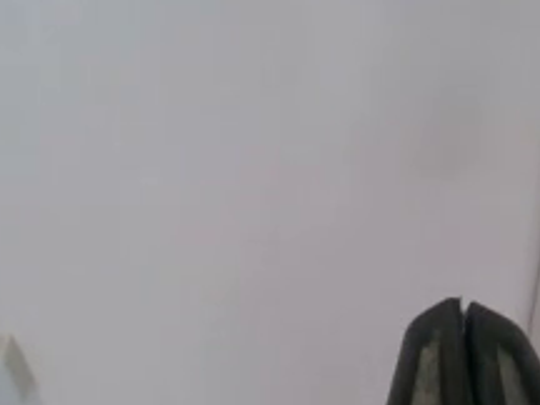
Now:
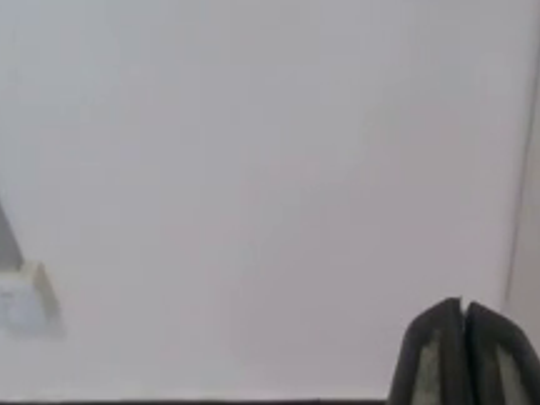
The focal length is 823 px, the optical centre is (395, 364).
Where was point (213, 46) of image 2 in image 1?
[196, 114]
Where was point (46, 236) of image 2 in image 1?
[16, 311]
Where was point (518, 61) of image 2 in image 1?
[539, 129]
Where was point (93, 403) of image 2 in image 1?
out of view
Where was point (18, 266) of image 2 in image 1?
out of view
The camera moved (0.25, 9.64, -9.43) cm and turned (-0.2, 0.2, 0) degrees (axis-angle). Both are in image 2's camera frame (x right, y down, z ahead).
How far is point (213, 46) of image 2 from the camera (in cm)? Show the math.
Match in image 1: (196, 114)
Lens distortion: small
With the camera's turn undone = (196, 114) rotated by (0.2, -0.2, 0) degrees = (193, 111)
Disparity in y = 111 − 46 = 65 px
Pixels from centre = 111 − 364 = -253 px
Depth = (focal length × move down − pixels from centre × move ahead) ÷ disparity = (823 × 9.64 − (-253) × (-9.43)) ÷ 65 = (7933.72 − 2385.79) ÷ 65 = 5547.93 ÷ 65 = 85.4 cm
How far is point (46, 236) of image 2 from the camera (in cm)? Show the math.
Match in image 1: (16, 311)
Lens distortion: small
With the camera's turn undone = (16, 311) rotated by (0.2, -0.2, 0) degrees = (12, 308)
Disparity in y = 308 − 236 = 72 px
Pixels from centre = 308 − 364 = -56 px
Depth = (focal length × move down − pixels from centre × move ahead) ÷ disparity = (823 × 9.64 − (-56) × (-9.43)) ÷ 72 = (7933.72 − 528.08) ÷ 72 = 7405.64 ÷ 72 = 102.9 cm
